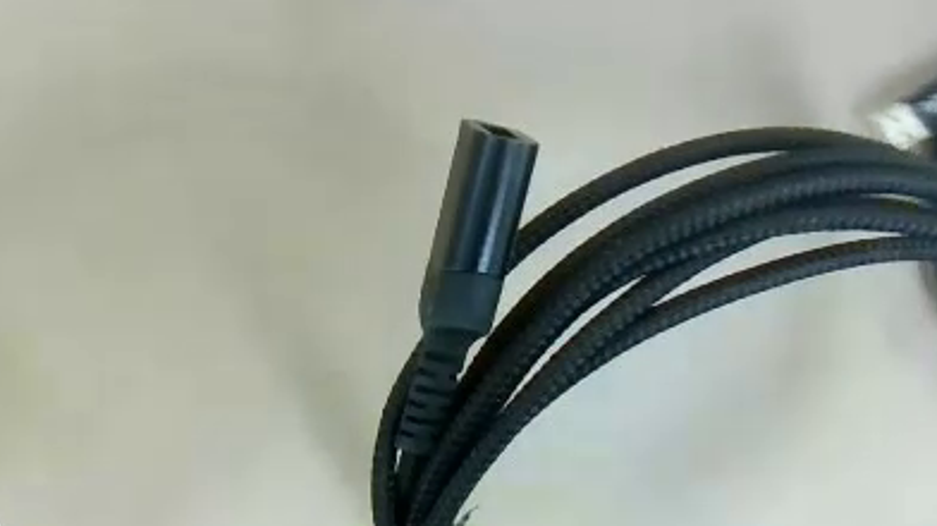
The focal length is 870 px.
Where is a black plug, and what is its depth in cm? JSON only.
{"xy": [493, 158], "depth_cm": 11.8}
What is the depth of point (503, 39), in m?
0.219
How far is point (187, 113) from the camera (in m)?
0.220
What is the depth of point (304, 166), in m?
0.226
